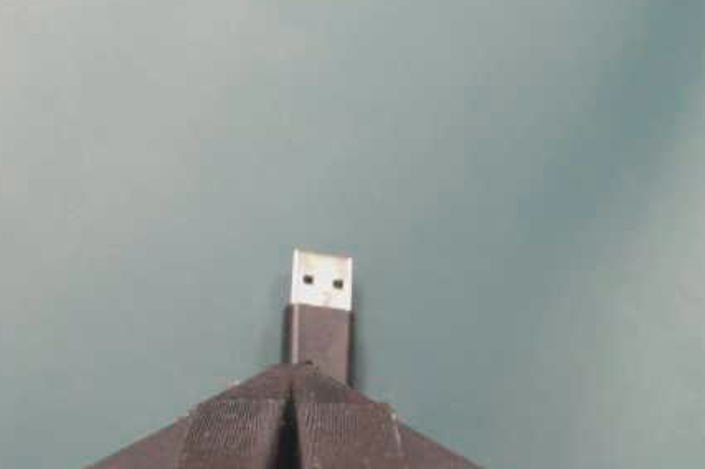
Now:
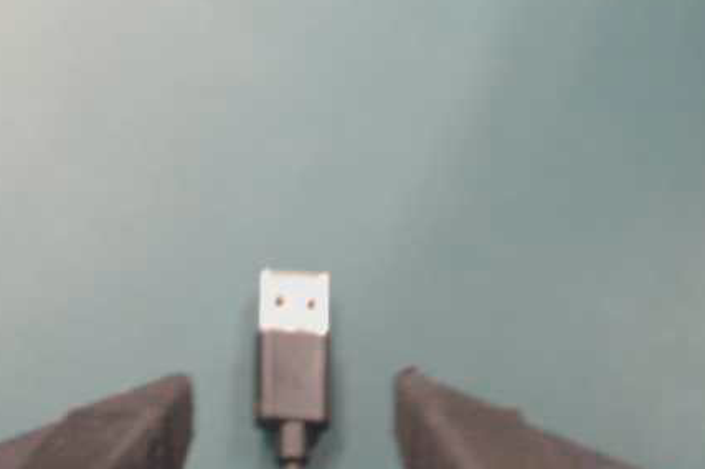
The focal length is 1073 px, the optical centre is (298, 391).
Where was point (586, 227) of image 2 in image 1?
[618, 249]
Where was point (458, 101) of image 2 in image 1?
[503, 124]
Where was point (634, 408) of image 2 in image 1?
[657, 421]
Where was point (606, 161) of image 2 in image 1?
[639, 189]
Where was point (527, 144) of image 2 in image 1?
[566, 168]
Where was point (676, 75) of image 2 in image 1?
out of view
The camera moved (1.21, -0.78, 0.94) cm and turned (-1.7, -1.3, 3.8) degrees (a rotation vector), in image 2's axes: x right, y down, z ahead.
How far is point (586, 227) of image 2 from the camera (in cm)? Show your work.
In image 1: (618, 249)
Lens distortion: small
Corrected for the turn = (618, 249) rotated by (1.7, 1.3, -3.8) degrees = (635, 193)
Disparity in x = 635 − 586 = 49 px
Pixels from centre = 635 − 298 = 337 px
Depth = (focal length × move right − pixels from centre × move ahead) / disparity = (1073 × 1.21 − 337 × 0.94) / 49 = (1298.33 − 316.78) / 49 = 981.55 / 49 = 20.0 cm
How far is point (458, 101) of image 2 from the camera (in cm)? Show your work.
In image 1: (503, 124)
Lens distortion: small
Corrected for the turn = (503, 124) rotated by (1.7, 1.3, -3.8) degrees = (511, 75)
Disparity in x = 511 − 458 = 53 px
Pixels from centre = 511 − 298 = 213 px
Depth = (focal length × move right − pixels from centre × move ahead) / disparity = (1073 × 1.21 − 213 × 0.94) / 53 = (1298.33 − 200.22) / 53 = 1098.11 / 53 = 20.7 cm
